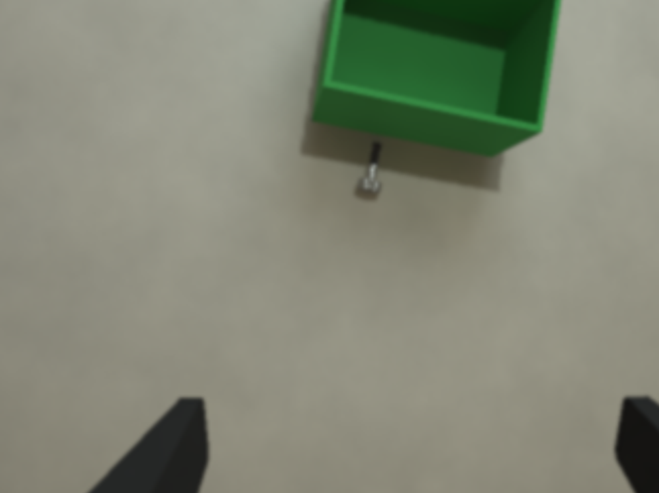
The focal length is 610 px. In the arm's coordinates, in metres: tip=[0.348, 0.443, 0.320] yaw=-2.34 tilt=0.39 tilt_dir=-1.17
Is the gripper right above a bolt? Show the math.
Bolt: pixel (372, 172)
Going straight down, the gripper lands at: (302, 320)
Error right in the image ≈ 0.040 m
Error up in the image ≈ 0.087 m
Image right, in the arm's axes = (cos(yaw), sin(yaw)) = (cos(-2.34), sin(-2.34)) = (-0.696, -0.718)
Image up, in the arm's axes = (-sin(yaw), cos(yaw)) = (0.718, -0.696)
Move = error right · image right + error up · image up = 0.040 · (-0.696, -0.718) + 0.087 · (0.718, -0.696) = (0.035, -0.089) m
Target = tip + move = (0.348, 0.443) + (0.035, -0.089) = (0.383, 0.354) m
Distance to move = √(0.035² + (-0.089)²) = 0.096 m
Lined up (within 0.02 m)? 0.096 ≥ 0.02, so no
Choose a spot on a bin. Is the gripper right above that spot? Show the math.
Bin: pixel (437, 45)
Going straight down, the gripper lands at: (302, 320)
Error right in the image ≈ 0.081 m
Error up in the image ≈ 0.168 m
Image right, in the arm's axes = (cos(yaw), sin(yaw)) = (cos(-2.34), sin(-2.34)) = (-0.696, -0.718)
Image up, in the arm's axes = (-sin(yaw), cos(yaw)) = (0.718, -0.696)
Move = error right · image right + error up · image up = 0.081 · (-0.696, -0.718) + 0.168 · (0.718, -0.696) = (0.064, -0.175) m
Target = tip + move = (0.348, 0.443) + (0.064, -0.175) = (0.412, 0.268) m
Distance to move = √(0.064² + (-0.175)²) = 0.186 m
Lined up (within 0.02 m)? 0.186 ≥ 0.02, so no
